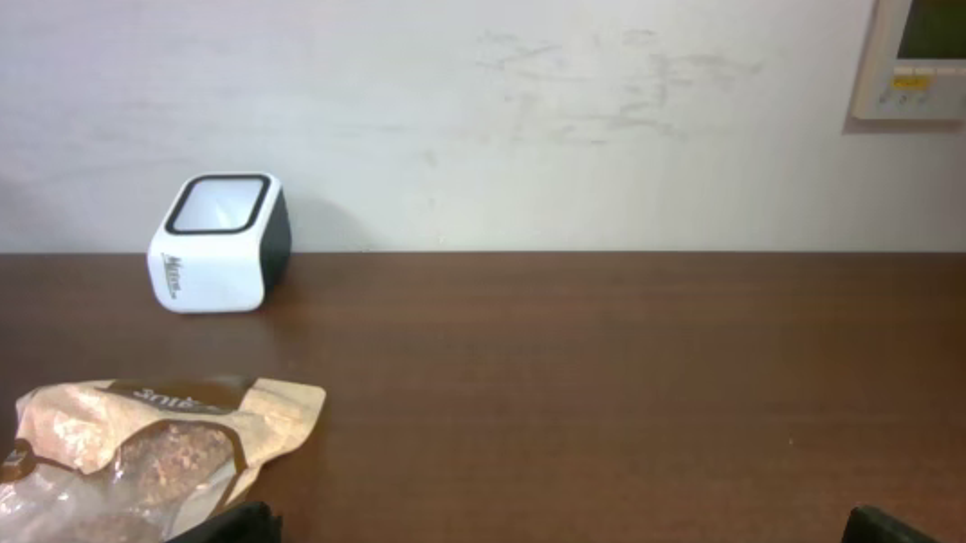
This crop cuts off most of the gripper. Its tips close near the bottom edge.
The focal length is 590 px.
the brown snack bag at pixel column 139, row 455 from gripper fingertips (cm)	29.9
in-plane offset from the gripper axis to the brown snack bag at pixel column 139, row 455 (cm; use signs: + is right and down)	(-21.7, 11.7)
